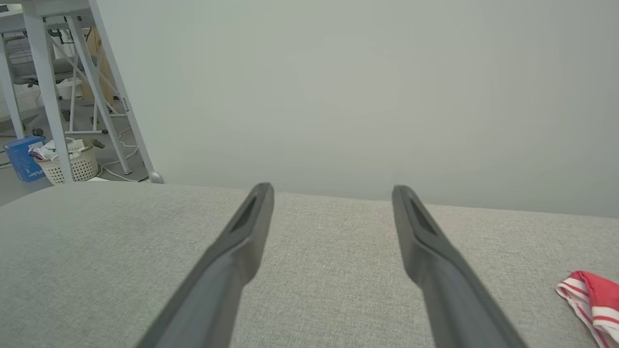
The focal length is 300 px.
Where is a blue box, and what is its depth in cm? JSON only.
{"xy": [27, 168], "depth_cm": 154.4}
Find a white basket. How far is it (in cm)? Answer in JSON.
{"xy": [84, 162], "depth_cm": 141.9}
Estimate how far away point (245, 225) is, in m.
0.088
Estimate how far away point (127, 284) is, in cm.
30.5
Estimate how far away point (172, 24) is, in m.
0.638
